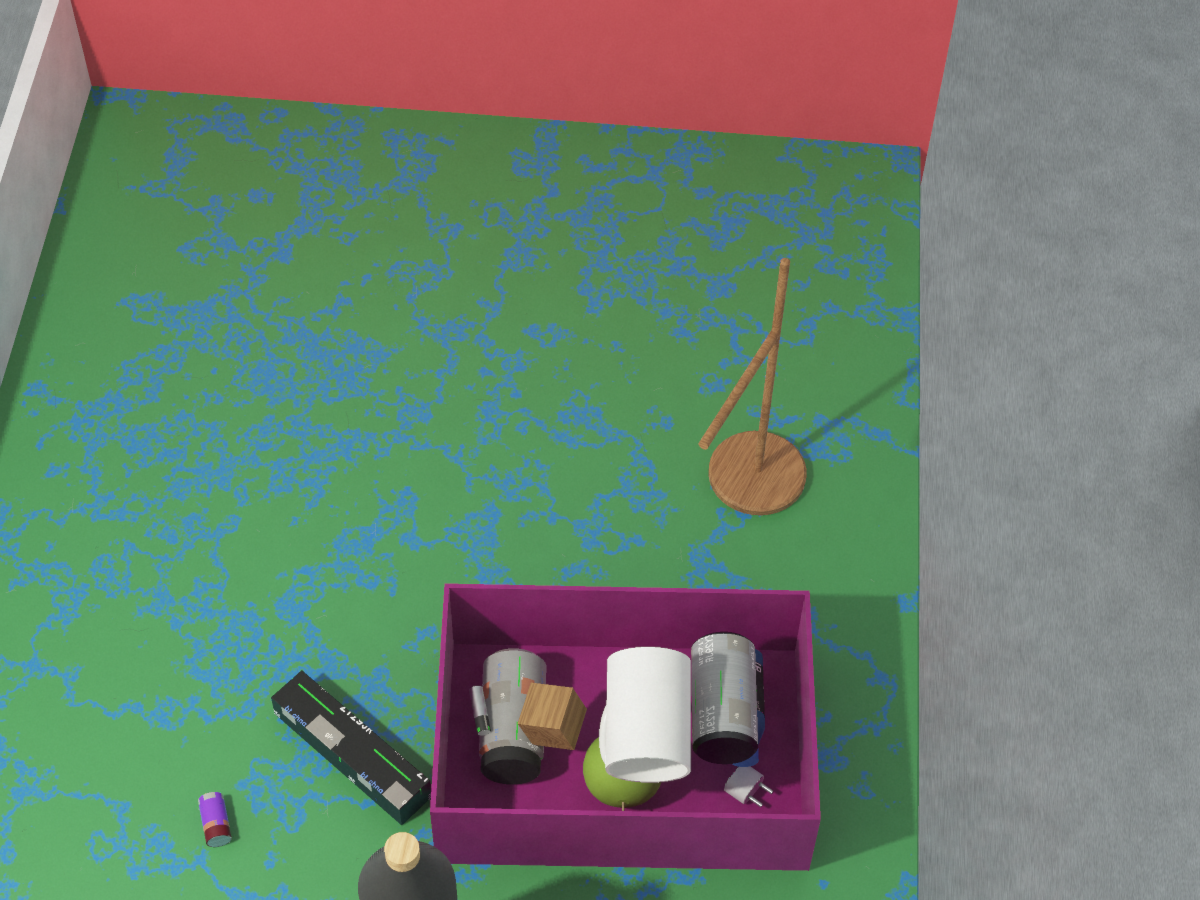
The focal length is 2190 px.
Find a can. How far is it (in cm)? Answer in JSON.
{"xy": [724, 698], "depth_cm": 219.8}
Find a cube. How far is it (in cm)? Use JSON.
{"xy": [552, 716], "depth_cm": 219.3}
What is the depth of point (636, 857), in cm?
220.7
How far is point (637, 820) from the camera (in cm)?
213.6
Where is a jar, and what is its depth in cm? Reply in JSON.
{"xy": [504, 712], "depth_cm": 224.8}
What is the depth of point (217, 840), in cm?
222.0
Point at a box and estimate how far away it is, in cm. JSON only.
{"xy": [352, 747], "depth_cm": 225.6}
